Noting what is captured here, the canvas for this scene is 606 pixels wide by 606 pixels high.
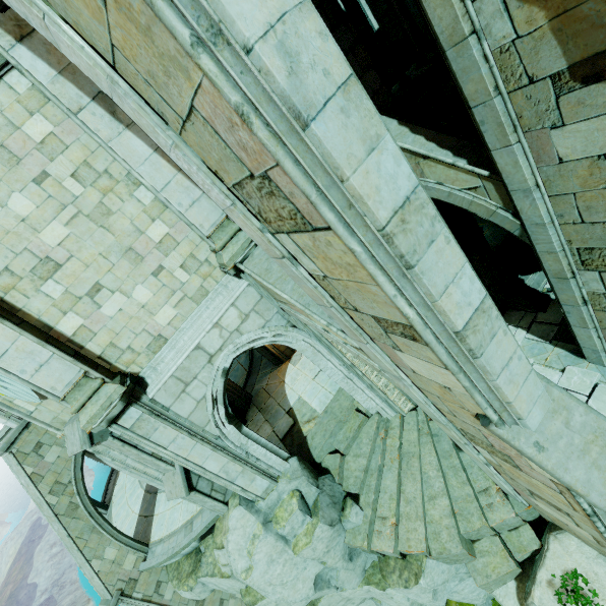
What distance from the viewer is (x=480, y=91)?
5.22 meters

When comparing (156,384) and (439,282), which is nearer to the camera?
(439,282)

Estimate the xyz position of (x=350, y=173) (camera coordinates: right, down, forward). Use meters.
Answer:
(0.30, -0.84, 2.13)

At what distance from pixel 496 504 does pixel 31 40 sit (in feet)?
42.5

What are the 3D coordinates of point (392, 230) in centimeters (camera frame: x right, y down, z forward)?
(64, -52, 236)

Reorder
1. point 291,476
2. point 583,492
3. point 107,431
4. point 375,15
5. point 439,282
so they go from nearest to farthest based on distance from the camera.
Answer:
1. point 439,282
2. point 583,492
3. point 107,431
4. point 291,476
5. point 375,15

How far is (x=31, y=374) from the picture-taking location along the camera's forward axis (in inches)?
225

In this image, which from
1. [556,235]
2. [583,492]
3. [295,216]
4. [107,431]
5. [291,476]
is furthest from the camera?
[291,476]

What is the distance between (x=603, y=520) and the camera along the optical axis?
451 centimetres

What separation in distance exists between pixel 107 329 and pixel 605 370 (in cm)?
1219

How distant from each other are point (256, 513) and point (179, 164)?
8.36 metres

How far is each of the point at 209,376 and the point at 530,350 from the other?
31.6 ft

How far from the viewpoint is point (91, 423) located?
609 cm

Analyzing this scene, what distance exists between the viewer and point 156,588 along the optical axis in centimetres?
1236

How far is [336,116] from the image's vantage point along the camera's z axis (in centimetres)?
202

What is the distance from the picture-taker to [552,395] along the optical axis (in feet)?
12.8

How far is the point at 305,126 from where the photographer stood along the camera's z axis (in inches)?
78.0

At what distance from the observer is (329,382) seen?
1206 cm

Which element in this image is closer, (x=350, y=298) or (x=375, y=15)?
(x=350, y=298)

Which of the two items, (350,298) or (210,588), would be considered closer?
(350,298)

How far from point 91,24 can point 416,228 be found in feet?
9.42

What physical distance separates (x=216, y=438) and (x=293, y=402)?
5.33 meters

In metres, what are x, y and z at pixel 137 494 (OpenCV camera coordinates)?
(-8.32, 9.64, 16.02)
